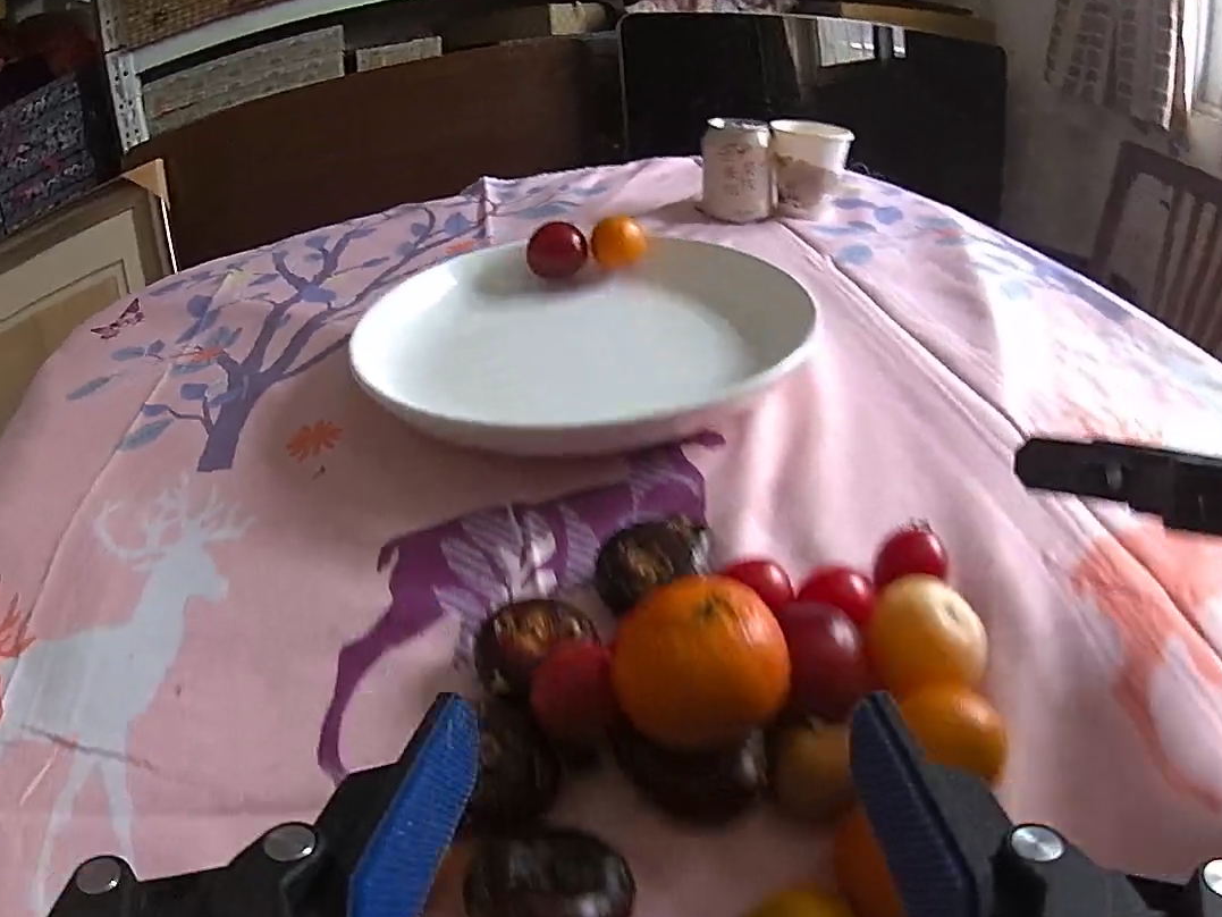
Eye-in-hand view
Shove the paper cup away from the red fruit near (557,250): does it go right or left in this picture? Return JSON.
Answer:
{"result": "right"}
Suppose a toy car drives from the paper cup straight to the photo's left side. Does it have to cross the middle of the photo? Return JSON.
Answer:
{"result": "yes"}
